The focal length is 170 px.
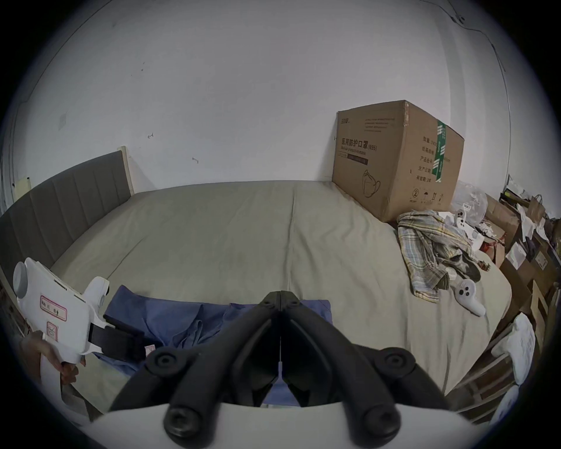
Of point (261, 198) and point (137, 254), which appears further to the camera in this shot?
point (261, 198)

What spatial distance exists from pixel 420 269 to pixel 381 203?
340 millimetres

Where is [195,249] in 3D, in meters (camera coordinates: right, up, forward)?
(-0.235, -0.068, 0.416)

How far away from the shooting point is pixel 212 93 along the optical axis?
2.427 feet

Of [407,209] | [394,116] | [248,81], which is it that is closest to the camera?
[394,116]

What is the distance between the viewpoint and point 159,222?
545 millimetres

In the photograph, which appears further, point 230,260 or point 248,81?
point 248,81

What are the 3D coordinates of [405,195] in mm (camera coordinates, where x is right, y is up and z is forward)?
(513, 118, 547)

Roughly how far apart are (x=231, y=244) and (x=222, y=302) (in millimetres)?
190

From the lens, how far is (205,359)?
0.04 metres

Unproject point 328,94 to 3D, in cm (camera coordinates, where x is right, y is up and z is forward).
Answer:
(30.9, 83.4, 81.9)

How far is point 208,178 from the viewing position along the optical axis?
100.3 centimetres

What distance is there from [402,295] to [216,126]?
1.16 m

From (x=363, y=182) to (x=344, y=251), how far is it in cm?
47.1

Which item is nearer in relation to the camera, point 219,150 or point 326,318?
point 326,318

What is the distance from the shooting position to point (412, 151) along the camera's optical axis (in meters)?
0.46

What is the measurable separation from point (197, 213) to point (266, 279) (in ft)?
1.44

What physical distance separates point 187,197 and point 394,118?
3.319 feet

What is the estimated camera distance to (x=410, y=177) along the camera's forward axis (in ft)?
1.67

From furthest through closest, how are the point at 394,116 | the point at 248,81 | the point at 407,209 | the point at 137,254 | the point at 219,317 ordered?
the point at 248,81 > the point at 407,209 > the point at 394,116 > the point at 137,254 > the point at 219,317

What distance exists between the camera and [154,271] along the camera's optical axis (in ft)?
1.08

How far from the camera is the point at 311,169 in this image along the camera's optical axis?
3.504 ft

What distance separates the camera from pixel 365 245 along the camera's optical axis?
0.46 metres
